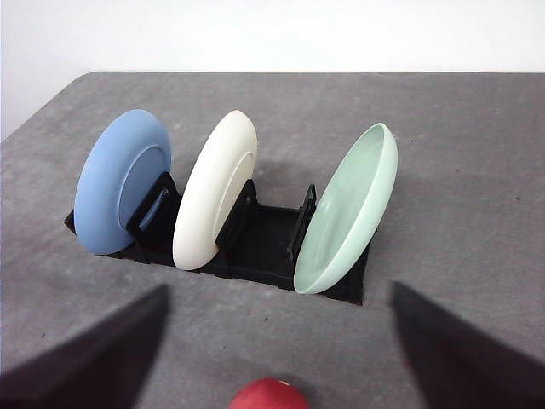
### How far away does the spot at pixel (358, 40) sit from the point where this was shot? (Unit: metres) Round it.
0.71 m

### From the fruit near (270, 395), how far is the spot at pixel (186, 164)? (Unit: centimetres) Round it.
44 cm

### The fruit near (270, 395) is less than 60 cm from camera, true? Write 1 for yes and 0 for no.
1

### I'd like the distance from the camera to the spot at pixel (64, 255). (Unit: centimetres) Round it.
59 cm

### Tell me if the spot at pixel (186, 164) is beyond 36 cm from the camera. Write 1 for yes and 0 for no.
1

